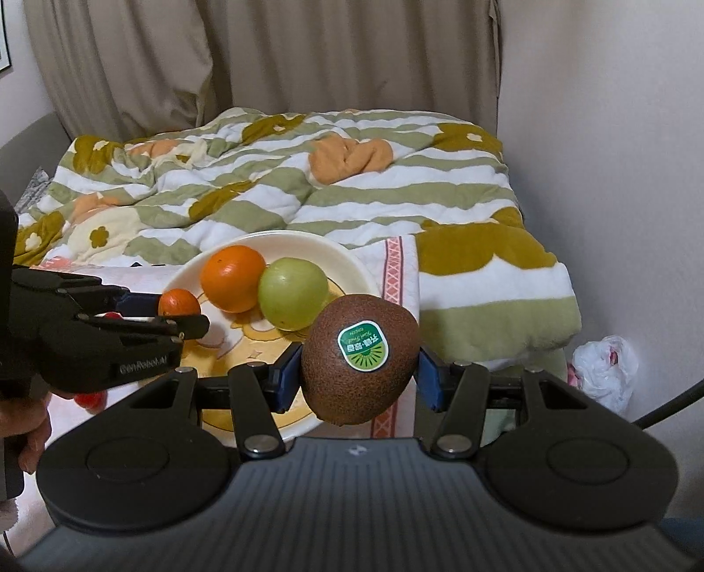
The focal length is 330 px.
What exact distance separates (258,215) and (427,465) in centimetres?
65.5

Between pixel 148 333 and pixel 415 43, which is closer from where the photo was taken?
pixel 148 333

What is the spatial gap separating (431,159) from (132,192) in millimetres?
907

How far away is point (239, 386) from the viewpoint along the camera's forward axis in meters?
0.085

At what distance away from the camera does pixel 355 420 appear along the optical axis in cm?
12.0

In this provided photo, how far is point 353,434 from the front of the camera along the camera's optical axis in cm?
19.1

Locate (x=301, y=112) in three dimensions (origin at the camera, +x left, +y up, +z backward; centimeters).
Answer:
(24.3, 70.1, -129.0)

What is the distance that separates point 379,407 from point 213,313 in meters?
0.209

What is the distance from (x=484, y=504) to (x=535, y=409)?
3.3 centimetres

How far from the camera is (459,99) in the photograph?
46.14 inches

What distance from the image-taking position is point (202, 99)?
3.604 feet

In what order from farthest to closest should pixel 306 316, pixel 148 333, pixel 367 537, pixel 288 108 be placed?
pixel 288 108 → pixel 306 316 → pixel 148 333 → pixel 367 537

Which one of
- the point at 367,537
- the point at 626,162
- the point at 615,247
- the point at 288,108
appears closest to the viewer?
the point at 367,537

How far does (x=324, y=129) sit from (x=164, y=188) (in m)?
0.528

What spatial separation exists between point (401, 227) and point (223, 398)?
1.612 feet

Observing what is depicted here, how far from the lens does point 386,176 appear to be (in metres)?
0.770

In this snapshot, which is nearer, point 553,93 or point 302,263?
point 302,263

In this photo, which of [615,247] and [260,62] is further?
[260,62]

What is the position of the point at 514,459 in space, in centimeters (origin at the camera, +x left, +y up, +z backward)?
(-2.9, -3.5, -5.0)

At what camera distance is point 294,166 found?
2.459ft

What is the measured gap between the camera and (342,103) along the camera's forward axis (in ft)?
4.061

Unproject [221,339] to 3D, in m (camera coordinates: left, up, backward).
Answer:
(0.114, -0.054, -0.256)

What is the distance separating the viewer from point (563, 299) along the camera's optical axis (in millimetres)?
371
